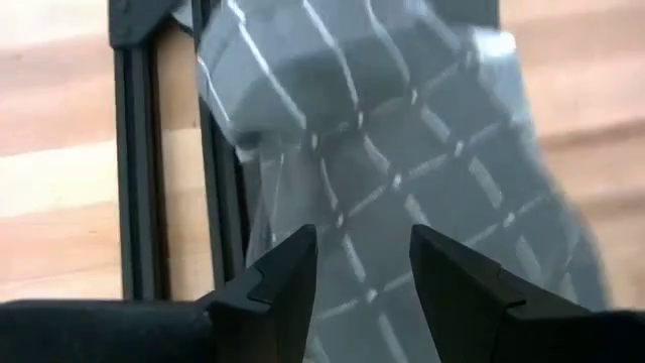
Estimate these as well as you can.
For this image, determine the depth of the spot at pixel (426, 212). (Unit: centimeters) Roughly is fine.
20
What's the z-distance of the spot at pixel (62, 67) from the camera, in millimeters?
253
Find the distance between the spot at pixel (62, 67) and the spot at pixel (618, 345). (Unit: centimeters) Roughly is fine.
34
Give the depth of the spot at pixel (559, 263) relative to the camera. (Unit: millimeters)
204
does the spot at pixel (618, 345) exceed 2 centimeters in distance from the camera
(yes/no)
Yes
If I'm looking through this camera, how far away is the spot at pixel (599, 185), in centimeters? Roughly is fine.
22
